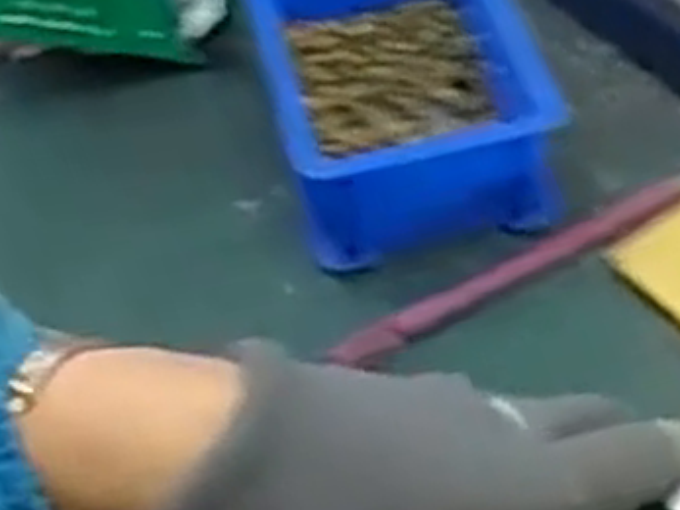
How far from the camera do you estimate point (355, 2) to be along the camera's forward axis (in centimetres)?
67.5

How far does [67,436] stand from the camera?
37.7cm

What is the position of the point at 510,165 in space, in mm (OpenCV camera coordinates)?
(62, -33, 570)

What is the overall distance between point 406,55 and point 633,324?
0.573 feet

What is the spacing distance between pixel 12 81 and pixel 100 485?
0.368m

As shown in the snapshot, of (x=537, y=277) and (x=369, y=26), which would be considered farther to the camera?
(x=369, y=26)

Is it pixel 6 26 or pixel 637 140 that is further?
pixel 6 26

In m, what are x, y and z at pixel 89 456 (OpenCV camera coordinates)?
(-0.059, 0.047, 0.375)

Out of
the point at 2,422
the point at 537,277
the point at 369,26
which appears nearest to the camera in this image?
the point at 2,422

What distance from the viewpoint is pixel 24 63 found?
0.702 m

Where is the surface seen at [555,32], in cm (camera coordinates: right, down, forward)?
(9.4, -9.7, 68.0)

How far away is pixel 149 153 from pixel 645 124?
8.61 inches

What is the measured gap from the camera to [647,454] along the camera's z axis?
0.405 metres

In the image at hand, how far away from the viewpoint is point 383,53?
26.25 inches

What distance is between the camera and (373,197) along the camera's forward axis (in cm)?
56.8

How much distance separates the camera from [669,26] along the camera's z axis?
0.635 metres

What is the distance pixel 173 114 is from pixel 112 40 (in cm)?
4.3

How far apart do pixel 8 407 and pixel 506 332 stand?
21.9cm

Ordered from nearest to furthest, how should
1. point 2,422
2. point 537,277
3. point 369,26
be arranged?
point 2,422 < point 537,277 < point 369,26

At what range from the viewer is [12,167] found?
70.2 centimetres

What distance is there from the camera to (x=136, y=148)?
0.700m
